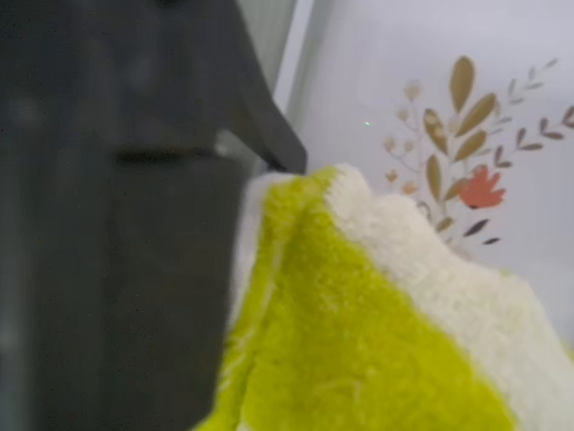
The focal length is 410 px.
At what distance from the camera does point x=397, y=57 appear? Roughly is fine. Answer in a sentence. Its depth is about 13 cm.
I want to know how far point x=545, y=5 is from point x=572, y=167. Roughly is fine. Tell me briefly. Approximately 4 cm.
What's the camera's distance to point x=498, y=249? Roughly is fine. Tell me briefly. Roughly 12 cm.
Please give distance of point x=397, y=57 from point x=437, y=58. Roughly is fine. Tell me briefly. Roughly 1 cm in a straight line.
